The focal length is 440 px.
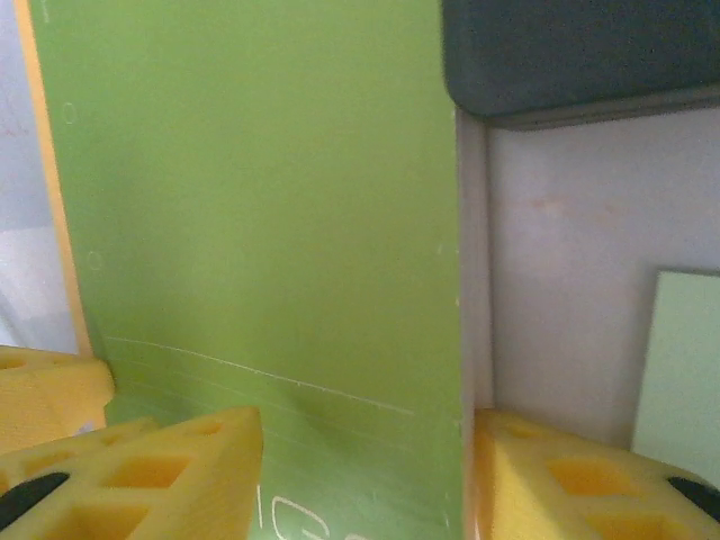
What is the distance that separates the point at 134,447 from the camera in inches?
2.85

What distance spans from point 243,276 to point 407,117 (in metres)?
0.056

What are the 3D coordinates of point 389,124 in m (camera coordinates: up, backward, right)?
(0.027, -0.083, 0.006)

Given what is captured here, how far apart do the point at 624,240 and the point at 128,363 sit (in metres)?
0.147

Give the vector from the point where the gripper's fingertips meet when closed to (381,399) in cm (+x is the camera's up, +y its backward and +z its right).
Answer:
(0.6, 0.0, 0.4)

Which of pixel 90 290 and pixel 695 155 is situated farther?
pixel 90 290

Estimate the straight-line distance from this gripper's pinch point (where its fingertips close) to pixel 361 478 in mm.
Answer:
16

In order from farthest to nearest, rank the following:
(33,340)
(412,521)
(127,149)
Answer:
(33,340) > (127,149) > (412,521)

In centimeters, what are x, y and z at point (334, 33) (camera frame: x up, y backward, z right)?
(4.6, -8.5, -0.4)

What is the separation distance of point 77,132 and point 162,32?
5.1cm

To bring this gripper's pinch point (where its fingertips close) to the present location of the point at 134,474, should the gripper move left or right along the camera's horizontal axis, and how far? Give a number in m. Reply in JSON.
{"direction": "left", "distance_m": 0.038}

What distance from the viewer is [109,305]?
0.147m

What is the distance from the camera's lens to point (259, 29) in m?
0.095

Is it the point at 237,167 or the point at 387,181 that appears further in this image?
the point at 237,167

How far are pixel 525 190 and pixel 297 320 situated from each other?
57mm

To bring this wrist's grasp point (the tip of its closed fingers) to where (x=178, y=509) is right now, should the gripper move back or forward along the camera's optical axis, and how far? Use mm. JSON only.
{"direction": "back", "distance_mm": 37}

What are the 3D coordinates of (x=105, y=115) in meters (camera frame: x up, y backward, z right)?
(0.046, -0.130, -0.075)

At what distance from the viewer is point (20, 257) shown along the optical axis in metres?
0.180

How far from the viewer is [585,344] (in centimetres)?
8.3

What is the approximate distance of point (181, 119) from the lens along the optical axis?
11.3cm

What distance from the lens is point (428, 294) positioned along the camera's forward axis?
8.5cm

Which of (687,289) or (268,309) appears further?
(268,309)

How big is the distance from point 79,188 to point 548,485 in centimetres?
15.5

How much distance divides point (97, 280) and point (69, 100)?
58mm

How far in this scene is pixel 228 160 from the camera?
107 mm

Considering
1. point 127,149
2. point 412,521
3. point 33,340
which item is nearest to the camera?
point 412,521

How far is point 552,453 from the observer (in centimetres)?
7.1
